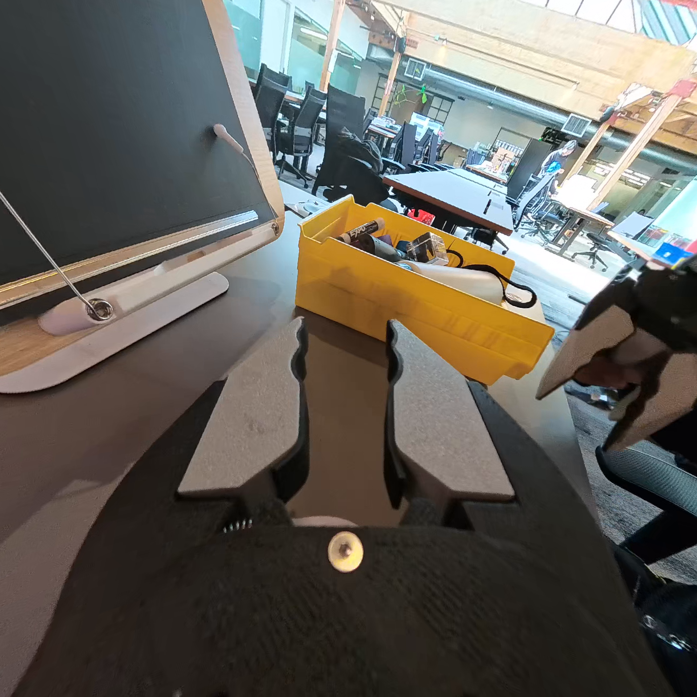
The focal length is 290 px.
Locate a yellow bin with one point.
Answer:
(377,301)

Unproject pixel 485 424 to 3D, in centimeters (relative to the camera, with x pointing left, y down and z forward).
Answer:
(-3.7, 2.0, 7.8)

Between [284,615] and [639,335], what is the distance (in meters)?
0.322

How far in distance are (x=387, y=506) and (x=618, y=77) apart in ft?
24.744

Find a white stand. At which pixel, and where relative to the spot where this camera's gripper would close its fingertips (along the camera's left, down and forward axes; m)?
(124, 301), offset (0.122, -0.011, 0.008)

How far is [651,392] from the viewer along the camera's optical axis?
8.25 inches

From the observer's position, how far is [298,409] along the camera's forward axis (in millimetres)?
83

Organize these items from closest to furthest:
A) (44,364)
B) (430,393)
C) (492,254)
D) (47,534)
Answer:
(430,393) < (47,534) < (44,364) < (492,254)

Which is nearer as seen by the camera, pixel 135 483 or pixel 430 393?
pixel 135 483

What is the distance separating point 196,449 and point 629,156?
763.7 cm

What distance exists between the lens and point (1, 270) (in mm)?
129

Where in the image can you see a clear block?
[426,247]

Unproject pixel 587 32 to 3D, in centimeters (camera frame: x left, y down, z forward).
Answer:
(-361.9, -479.1, 443.3)

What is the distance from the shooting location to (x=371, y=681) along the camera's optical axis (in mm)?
38

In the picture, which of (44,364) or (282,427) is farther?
(44,364)

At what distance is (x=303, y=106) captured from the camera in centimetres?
306.0

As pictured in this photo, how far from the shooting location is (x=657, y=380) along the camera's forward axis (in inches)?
8.28

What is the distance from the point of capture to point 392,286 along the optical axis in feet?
1.015

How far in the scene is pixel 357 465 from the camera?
22.9cm

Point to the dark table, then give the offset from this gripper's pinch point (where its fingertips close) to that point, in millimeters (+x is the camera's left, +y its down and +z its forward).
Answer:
(233, 339), offset (115, 6, 141)

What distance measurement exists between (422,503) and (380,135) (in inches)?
231.25

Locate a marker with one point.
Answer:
(360, 230)
